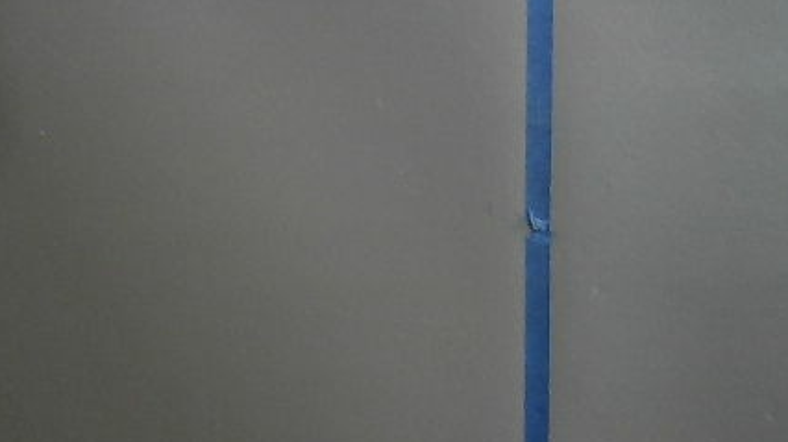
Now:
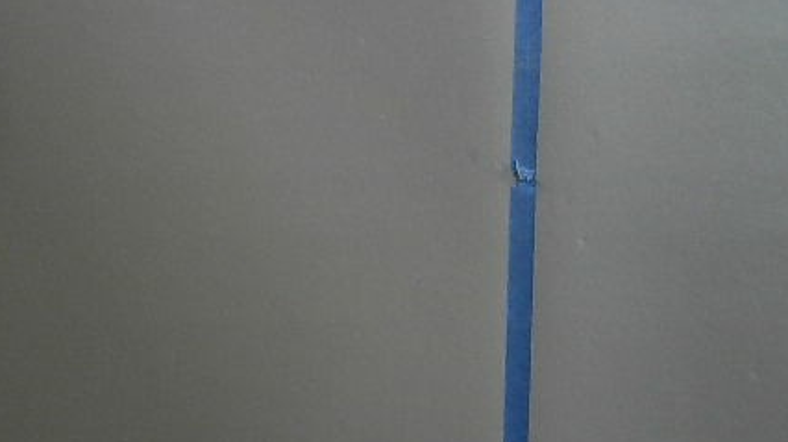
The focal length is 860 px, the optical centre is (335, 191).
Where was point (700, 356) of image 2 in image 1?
[715, 399]
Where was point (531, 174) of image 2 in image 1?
[545, 225]
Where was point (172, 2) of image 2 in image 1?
[200, 69]
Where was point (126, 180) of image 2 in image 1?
[159, 236]
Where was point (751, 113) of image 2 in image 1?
[760, 163]
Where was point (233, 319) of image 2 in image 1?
[262, 366]
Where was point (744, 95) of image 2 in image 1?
[752, 145]
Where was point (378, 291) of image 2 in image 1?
[399, 339]
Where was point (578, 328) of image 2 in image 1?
[594, 373]
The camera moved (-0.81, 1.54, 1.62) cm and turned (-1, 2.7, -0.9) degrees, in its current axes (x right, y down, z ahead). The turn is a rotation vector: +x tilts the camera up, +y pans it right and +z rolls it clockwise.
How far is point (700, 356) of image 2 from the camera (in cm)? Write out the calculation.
Match in image 1: (715, 399)
Lens distortion: small
With the camera's turn undone = (715, 399) rotated by (1, -2.7, 0.9) degrees = (663, 385)
Parallax in x = 663 - 700 = -37 px
Pixels from centre = 663 - 335 = 328 px
Depth = (focal length * move right - pixels from centre * move ahead) / parallax = (860 * (-0.81) - 328 * 1.62) / (-37) = (-696.6 - 531.36) / (-37) = -1227.96 / (-37) = 33.2 cm
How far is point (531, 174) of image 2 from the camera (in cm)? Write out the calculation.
Match in image 1: (545, 225)
Lens distortion: small
With the camera's turn undone = (545, 225) rotated by (1, -2.7, 0.9) degrees = (502, 213)
Parallax in y = 213 - 174 = 39 px
Pixels from centre = 213 - 191 = 22 px
Depth = (focal length * move down - pixels from centre * move ahead) / parallax = (860 * 1.54 - 22 * 1.62) / 39 = (1324.4 - 35.64) / 39 = 1288.76 / 39 = 33.0 cm
